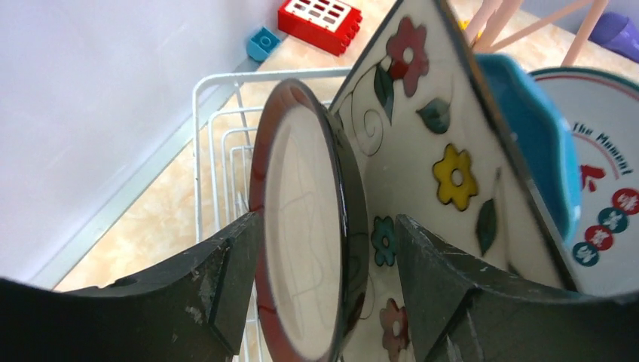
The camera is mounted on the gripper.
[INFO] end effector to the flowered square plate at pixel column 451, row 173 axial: 0.029 meters.
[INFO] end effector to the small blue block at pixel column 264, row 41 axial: 0.342 meters.
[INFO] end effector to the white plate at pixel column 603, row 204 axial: 0.057 meters.
